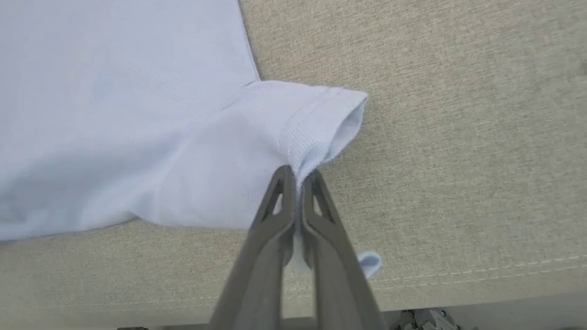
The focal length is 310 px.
Query: Camera-wise, the spot at pixel x=514, y=184 or the spot at pixel x=62, y=77, which is closer?
A: the spot at pixel x=514, y=184
B: the spot at pixel x=62, y=77
Result: A
Query: Hey, which is nearer the camera, the spot at pixel x=142, y=156 or the spot at pixel x=115, y=24?
A: the spot at pixel x=115, y=24
B: the spot at pixel x=142, y=156
Result: B
Query: the spot at pixel x=306, y=170 or the spot at pixel x=516, y=39 nearer to camera
A: the spot at pixel x=516, y=39
B: the spot at pixel x=306, y=170
Result: B
Query: Estimate the camera's range to the spot at pixel x=242, y=176.
A: 20.3 cm
B: 13.4 cm
Result: B
